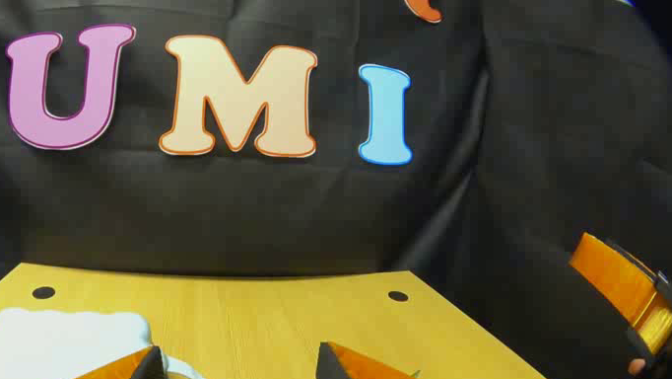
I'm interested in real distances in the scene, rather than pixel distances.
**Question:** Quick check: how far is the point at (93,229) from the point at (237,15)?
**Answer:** About 66.0 centimetres apart.

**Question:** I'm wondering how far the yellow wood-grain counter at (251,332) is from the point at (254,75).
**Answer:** approx 60.8 centimetres

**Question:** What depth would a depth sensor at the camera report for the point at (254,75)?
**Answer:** 63.8 centimetres, roughly.

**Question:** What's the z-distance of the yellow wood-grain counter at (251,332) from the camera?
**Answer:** Roughly 53.4 centimetres.

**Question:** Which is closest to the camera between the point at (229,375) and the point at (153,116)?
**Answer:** The point at (229,375) is in front.

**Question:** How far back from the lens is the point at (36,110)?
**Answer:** Estimated at 41.8 centimetres.

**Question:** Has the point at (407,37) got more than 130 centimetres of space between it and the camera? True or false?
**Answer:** false

